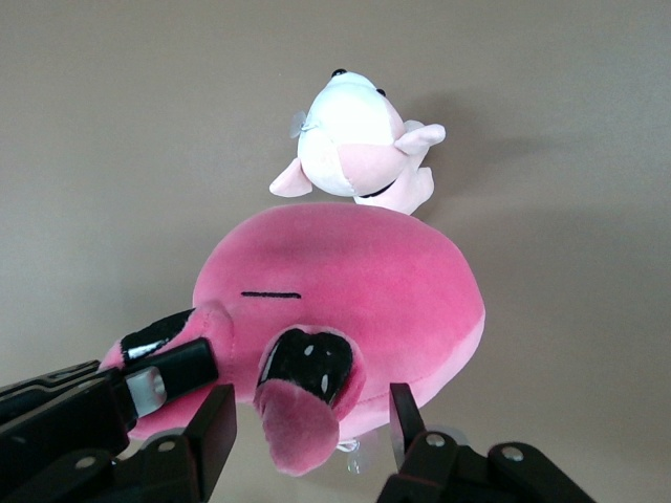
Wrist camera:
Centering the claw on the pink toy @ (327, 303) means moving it 0.2 inches to the right and 1.3 inches up.
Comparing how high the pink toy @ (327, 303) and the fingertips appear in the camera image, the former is higher.
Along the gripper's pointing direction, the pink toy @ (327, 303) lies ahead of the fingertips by 1.2 inches.
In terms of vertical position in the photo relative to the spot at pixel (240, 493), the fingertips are further up.
